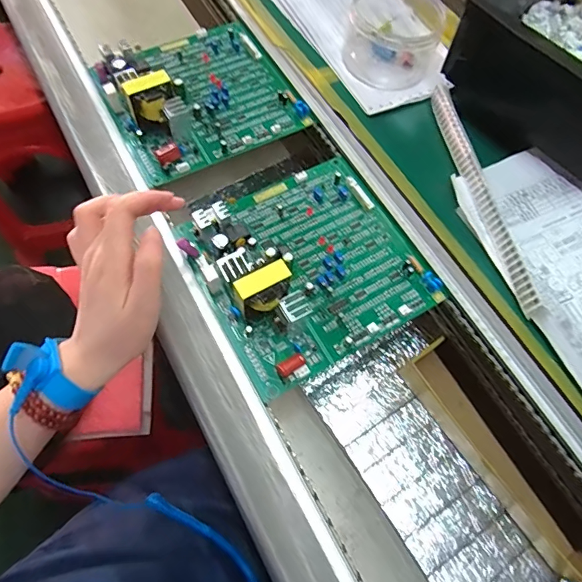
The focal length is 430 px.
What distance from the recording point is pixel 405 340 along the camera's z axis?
1.514 feet

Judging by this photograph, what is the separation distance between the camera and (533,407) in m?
0.34

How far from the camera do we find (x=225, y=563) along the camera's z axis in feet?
1.44

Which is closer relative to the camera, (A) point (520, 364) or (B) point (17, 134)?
(A) point (520, 364)

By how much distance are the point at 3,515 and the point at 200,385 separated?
782mm

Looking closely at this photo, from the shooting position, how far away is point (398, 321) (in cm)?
36.9

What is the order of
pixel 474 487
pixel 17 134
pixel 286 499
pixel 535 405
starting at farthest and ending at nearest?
1. pixel 17 134
2. pixel 474 487
3. pixel 535 405
4. pixel 286 499

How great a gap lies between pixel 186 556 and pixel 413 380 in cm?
28.5

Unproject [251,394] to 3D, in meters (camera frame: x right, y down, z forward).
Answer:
(-0.031, 0.080, 0.332)

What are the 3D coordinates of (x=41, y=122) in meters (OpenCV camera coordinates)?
(-0.491, -0.331, 0.846)

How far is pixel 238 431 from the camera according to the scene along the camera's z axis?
0.32 m

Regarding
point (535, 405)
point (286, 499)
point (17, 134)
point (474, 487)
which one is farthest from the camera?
point (17, 134)

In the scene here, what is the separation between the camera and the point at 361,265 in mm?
388

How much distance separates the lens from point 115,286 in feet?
0.93

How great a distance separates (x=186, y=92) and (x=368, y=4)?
0.24 metres

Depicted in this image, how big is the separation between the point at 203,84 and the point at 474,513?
50.8cm

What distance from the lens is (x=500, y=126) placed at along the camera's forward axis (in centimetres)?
46.6

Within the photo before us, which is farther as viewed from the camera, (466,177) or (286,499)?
(466,177)

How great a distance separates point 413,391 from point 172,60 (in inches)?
17.42

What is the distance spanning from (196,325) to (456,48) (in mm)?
353

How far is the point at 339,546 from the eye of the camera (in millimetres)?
298

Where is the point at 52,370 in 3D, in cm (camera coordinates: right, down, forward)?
(-16.0, 5.3, 28.7)

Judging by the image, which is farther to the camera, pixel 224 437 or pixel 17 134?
pixel 17 134
